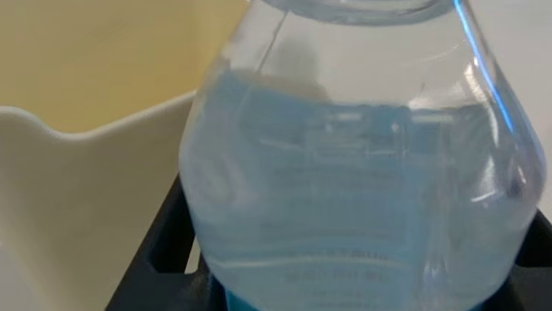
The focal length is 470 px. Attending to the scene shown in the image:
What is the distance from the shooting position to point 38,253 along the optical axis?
13.0 cm

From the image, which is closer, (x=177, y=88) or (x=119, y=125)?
(x=119, y=125)

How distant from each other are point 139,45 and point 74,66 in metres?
0.029

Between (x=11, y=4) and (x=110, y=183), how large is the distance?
0.309ft

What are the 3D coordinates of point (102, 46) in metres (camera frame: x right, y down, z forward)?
(-0.073, -0.046, 0.202)

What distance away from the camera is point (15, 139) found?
0.104 metres

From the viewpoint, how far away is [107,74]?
0.690 feet

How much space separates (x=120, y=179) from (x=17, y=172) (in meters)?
0.024

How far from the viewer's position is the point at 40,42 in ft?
0.610

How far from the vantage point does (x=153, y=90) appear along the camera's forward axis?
0.227 meters

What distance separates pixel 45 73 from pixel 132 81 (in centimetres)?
3.7

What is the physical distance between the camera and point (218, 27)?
0.673 ft

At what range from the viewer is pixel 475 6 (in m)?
0.416

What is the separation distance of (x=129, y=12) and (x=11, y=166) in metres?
0.112

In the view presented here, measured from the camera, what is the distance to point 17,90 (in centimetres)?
18.9

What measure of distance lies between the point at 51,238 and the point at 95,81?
99 millimetres

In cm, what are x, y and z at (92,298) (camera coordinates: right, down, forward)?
(-5.7, 4.5, 15.1)

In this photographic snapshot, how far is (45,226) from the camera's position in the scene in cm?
12.4

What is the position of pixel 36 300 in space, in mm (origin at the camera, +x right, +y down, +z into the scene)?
(-99, 60, 201)
